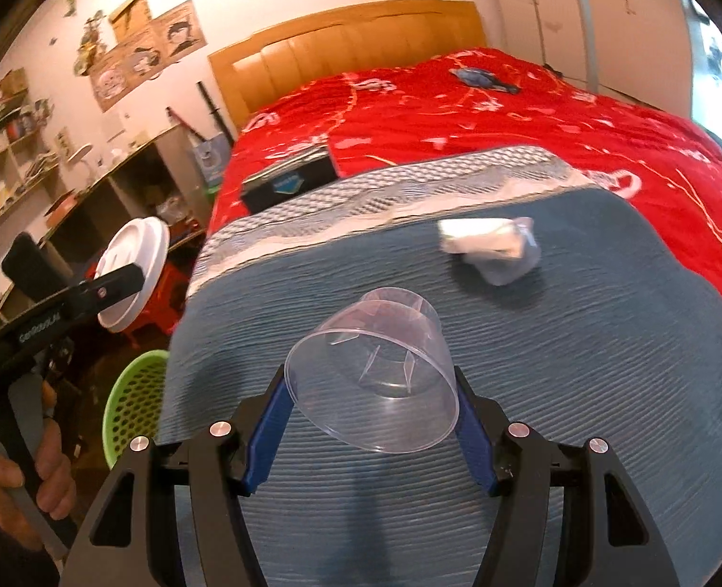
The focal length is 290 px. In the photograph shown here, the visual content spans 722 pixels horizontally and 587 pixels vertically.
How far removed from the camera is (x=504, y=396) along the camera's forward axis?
167mm

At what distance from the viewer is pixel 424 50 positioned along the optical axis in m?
1.342

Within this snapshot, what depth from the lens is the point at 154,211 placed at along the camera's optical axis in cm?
137.1

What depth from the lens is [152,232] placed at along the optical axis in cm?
16.7

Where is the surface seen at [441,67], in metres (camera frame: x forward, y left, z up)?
(1.103, -0.390, 1.125)

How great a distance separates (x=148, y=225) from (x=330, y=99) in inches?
50.16

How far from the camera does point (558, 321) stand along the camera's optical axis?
19.2 centimetres

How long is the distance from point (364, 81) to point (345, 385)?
58.55 inches

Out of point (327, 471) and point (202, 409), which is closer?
point (327, 471)

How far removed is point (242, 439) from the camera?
0.231 feet

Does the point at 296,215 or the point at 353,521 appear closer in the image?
the point at 353,521

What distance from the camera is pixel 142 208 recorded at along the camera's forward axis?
1298mm

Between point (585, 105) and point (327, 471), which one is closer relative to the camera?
point (327, 471)

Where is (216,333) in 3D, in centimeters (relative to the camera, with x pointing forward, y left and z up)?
(28.6, 15.6, -4.3)

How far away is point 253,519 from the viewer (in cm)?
14.2

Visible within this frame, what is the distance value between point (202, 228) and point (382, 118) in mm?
1169

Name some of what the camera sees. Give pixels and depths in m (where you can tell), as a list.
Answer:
- blue blanket [582, 394]: 0.143 m
- clear plastic cup [374, 370]

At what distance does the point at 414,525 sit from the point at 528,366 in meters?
0.128
